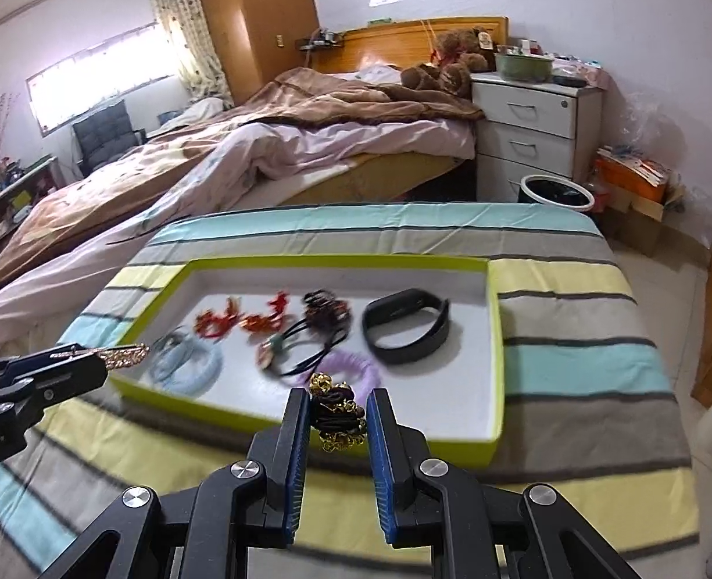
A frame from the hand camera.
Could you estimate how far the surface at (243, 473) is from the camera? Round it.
Around 7 cm.
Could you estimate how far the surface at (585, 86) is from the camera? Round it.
I'd estimate 87 cm.
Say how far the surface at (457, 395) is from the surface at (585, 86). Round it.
About 122 cm apart.
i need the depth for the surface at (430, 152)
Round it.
That's 108 cm.
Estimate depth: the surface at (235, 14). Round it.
180 cm or so.
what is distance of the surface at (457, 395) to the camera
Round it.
21 cm, roughly.
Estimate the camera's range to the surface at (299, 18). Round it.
It's roughly 197 cm from the lens.
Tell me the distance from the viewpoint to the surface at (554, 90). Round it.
Approximately 86 cm.
